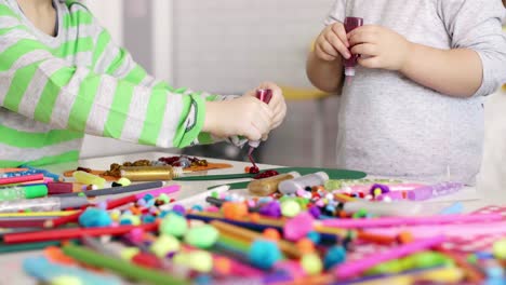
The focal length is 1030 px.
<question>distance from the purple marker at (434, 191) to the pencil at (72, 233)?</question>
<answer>approximately 1.5 ft</answer>
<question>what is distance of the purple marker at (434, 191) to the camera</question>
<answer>approximately 4.2 ft</answer>
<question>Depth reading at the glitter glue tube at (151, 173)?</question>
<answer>approximately 4.6 ft</answer>
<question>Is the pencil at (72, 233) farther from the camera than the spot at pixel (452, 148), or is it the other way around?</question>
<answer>the spot at pixel (452, 148)</answer>
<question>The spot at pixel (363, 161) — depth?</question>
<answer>approximately 5.8 ft</answer>
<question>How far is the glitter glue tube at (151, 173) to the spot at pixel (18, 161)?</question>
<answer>approximately 0.9 ft</answer>
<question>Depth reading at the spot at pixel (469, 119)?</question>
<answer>approximately 5.8 ft</answer>
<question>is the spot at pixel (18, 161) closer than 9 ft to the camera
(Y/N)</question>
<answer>Y</answer>
